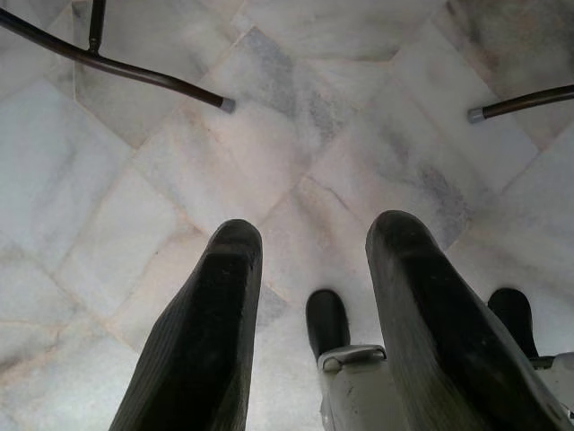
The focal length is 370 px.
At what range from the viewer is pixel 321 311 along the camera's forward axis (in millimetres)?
632

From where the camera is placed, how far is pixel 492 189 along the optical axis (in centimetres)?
65.6

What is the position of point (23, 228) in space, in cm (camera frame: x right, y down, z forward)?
(-50.3, 2.5, 70.2)

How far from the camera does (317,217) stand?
2.190 ft

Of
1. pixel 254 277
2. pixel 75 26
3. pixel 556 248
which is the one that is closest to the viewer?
pixel 254 277

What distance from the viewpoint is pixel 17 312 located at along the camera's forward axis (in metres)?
0.689

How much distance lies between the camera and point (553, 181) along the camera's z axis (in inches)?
25.58

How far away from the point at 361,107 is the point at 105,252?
546mm

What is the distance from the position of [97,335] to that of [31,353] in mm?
128

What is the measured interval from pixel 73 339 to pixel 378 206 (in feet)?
1.994

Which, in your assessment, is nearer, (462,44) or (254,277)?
(254,277)

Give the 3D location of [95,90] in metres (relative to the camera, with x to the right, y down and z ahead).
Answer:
(-0.375, -0.243, 0.718)

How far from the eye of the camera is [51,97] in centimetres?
72.3

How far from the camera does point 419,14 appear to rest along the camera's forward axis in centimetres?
69.6

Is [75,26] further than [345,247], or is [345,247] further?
[75,26]

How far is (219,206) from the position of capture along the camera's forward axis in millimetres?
680

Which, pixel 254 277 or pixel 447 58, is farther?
pixel 447 58

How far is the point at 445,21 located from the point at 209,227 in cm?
58.7

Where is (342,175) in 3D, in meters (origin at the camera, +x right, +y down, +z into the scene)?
(0.098, -0.072, 0.673)

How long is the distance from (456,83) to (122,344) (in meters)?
0.775

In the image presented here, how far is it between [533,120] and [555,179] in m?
0.112

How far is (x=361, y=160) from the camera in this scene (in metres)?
0.674

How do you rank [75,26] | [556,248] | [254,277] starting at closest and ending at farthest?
[254,277] → [556,248] → [75,26]
